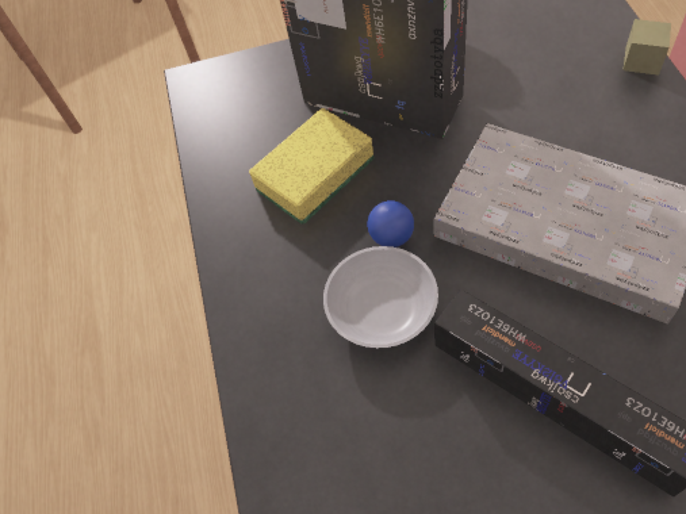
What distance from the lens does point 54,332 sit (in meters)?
1.550

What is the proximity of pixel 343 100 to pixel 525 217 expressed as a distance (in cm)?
22.9

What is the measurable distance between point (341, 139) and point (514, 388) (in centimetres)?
28.4

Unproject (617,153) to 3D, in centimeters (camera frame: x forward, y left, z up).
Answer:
(62.9, -26.4, 10.0)

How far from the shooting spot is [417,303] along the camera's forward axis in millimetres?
564

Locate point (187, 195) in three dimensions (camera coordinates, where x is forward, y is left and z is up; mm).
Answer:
(665, 152, 60)

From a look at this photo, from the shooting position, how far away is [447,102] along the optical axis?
2.080 ft

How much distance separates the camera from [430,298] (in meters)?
0.551

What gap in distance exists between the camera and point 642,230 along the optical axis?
21.54 inches

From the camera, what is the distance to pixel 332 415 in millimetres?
528

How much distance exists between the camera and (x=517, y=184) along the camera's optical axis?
587 millimetres

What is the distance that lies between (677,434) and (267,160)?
415 millimetres

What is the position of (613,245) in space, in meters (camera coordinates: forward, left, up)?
(0.543, -0.225, 0.010)

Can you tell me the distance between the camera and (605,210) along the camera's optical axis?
1.843 feet

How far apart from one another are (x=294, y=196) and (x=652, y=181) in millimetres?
318

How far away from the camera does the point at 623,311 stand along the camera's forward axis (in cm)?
54.3
